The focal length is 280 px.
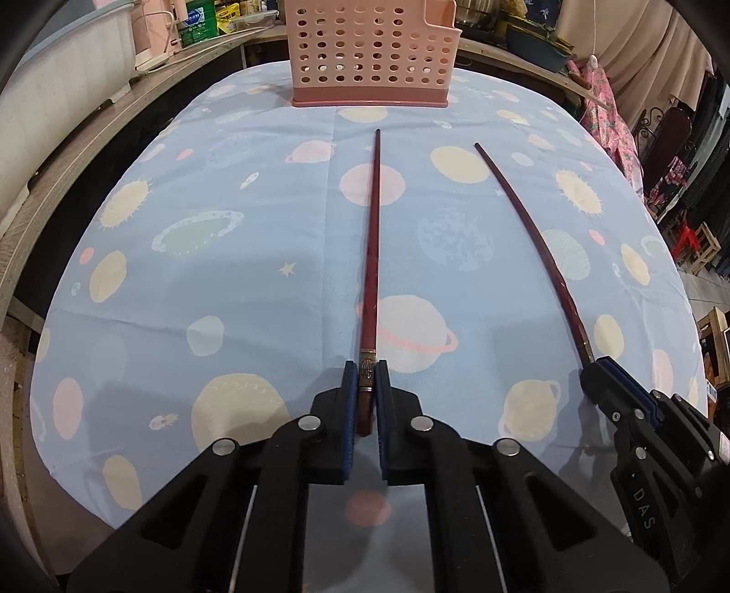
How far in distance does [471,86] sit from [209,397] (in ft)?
1.620

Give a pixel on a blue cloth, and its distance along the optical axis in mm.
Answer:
(227, 274), 150 mm

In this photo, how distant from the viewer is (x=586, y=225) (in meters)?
0.187

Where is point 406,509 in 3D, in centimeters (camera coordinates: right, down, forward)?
(1.8, 9.4, 9.7)

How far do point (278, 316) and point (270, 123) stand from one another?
0.215 meters

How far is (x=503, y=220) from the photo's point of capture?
0.586 ft

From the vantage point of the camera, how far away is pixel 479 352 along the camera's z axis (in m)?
0.133

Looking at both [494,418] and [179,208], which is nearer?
[494,418]

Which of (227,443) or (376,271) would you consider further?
(376,271)

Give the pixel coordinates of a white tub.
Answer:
(59, 101)

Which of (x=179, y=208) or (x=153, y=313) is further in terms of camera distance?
(x=179, y=208)

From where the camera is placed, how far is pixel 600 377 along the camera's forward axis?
0.363 feet

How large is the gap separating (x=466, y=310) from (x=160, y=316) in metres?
0.177

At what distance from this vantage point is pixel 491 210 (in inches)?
7.19

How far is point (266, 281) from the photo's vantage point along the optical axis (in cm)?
14.9

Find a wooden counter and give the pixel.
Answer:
(82, 150)

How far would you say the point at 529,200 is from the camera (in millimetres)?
192

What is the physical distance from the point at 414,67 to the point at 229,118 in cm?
21.4

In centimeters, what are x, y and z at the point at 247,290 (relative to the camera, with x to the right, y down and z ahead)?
(-6.6, -0.3, 14.6)

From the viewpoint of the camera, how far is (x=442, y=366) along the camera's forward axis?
130mm

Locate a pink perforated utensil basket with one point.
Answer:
[372, 50]
